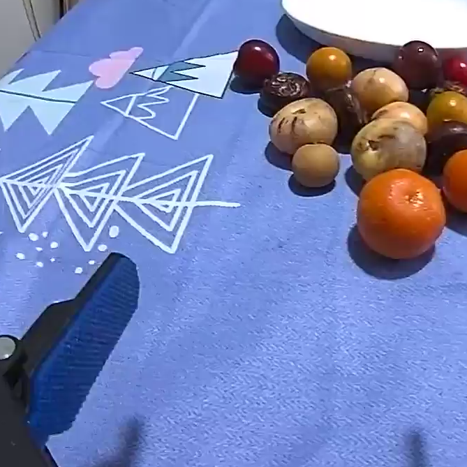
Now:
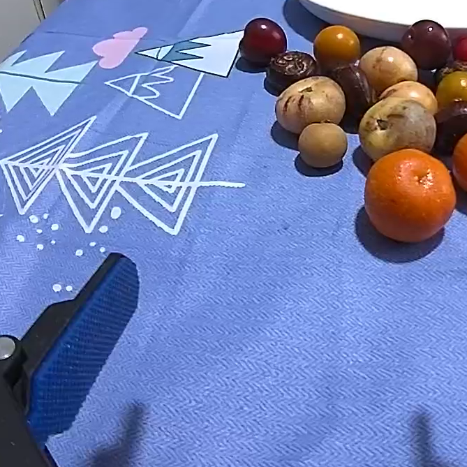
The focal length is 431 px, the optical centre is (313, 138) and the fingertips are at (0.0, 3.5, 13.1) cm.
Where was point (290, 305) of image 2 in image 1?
[285, 321]
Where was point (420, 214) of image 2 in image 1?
[411, 231]
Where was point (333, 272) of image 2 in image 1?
[327, 289]
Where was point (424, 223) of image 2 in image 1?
[415, 240]
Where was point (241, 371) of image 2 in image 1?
[239, 384]
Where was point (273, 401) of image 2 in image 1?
[270, 413]
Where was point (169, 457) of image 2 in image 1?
out of view
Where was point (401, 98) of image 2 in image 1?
[392, 118]
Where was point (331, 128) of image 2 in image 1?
[323, 148]
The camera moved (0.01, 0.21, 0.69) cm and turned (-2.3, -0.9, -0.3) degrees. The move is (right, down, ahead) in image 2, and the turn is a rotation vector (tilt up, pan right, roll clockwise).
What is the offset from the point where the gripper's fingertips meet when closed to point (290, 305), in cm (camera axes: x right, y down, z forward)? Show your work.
Same point in image 1: (285, 321)
Lens distortion: too large to triangulate
Estimated depth ≈ 19.0 cm
Right of the camera ≈ -1.1 cm
Down from the camera ≈ 7.8 cm
From the fingertips = (right, down, depth) - fingertips = (-1.1, 7.8, 19.0) - (0.0, 3.5, 13.1) = (-1.1, 4.3, 5.9) cm
Between the fingers? no
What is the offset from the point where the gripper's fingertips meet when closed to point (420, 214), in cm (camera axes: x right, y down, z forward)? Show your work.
Same point in image 1: (411, 231)
Lens distortion: small
Corrected for the turn = (411, 231) rotated by (2.3, 0.9, 0.3) degrees = (417, 214)
Disparity in x = 417 - 420 = -3 px, too small to triangulate
Estimated depth ≈ 19.9 cm
Right of the camera ≈ 5.1 cm
Down from the camera ≈ 3.6 cm
From the fingertips = (right, down, depth) - fingertips = (5.1, 3.6, 19.9) - (0.0, 3.5, 13.1) = (5.1, 0.1, 6.8) cm
Between the fingers? no
